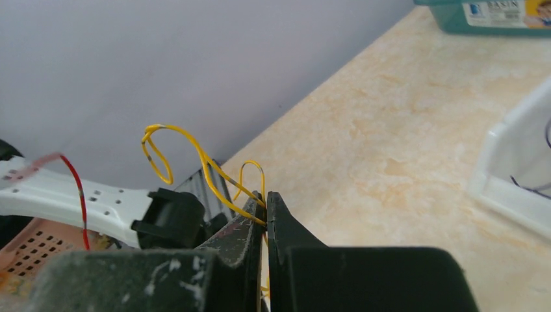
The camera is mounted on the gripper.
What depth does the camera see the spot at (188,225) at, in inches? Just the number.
14.4
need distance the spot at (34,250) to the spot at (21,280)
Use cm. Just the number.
6.0
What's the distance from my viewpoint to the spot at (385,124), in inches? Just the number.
17.6
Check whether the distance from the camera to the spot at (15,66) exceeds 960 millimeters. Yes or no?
No
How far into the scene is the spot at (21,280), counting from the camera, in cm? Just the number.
58.8
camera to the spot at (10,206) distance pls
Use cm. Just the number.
33.9
